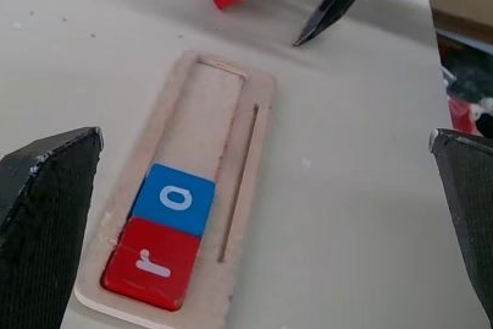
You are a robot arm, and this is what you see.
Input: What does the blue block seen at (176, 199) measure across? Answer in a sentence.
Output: From the image, the width of the blue block seen at (176, 199) is estimated at 3 cm.
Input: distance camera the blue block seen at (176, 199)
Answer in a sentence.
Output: Along the camera's viewing axis, the blue block seen at (176, 199) is 21 cm out.
